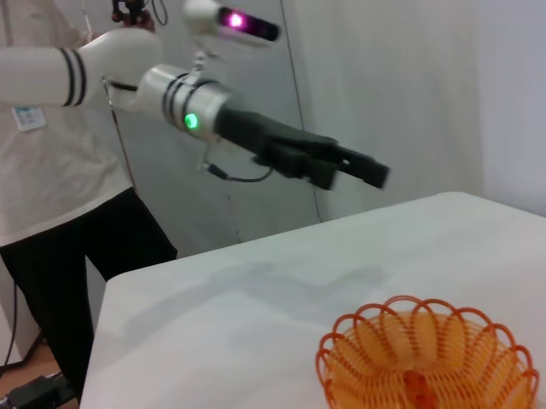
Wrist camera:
Camera distance of the surface at (519, 76) in meters? Tell me briefly.
The camera is 0.74m from the surface at (519, 76).
In this picture, how far from the camera is the surface at (26, 177) in meters? Tell me briefly.
Around 1.21m.
Guess how far the surface at (333, 117) is from the lens. In meters, please. Tell me briefly.
Estimated at 1.79m.
Estimate the camera's range to the surface at (14, 141). In meters, please. Tell me briefly.
I'd estimate 1.18m.
hey which is further back, the surface at (448, 358) or the surface at (116, 125)
Tell me briefly.
The surface at (116, 125) is the more distant one.
the camera and the surface at (304, 70) more than 5m apart? (Y/N)
N
